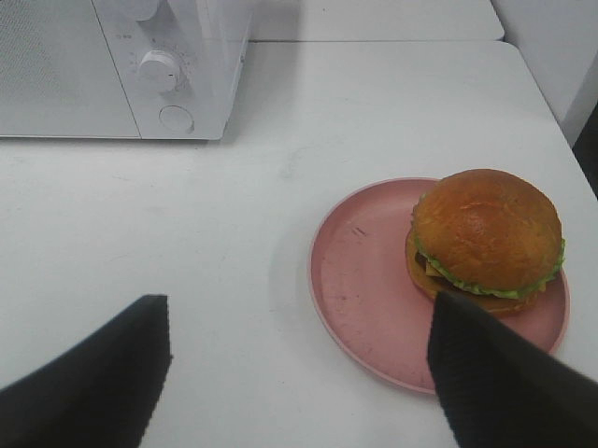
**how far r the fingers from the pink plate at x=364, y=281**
About 30.0cm.

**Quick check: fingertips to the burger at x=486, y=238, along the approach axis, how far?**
Approx. 19.5cm.

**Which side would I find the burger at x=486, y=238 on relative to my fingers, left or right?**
Right, as far as I can tell.

